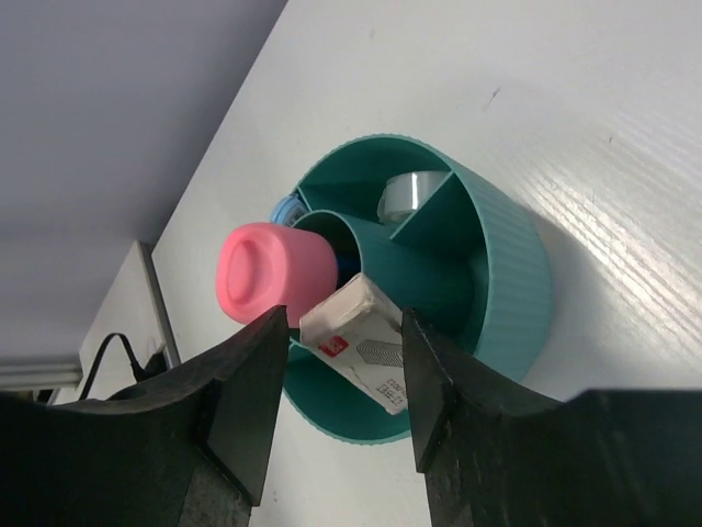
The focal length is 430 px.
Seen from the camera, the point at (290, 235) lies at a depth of 16.6 centimetres.
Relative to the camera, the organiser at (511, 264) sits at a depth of 17.1 centimetres.
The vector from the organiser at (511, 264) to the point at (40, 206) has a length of 60.5 centimetres.
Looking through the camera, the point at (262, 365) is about 11.1 centimetres away.
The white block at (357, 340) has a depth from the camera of 14.8 centimetres.
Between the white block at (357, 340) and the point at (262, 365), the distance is 4.4 centimetres.
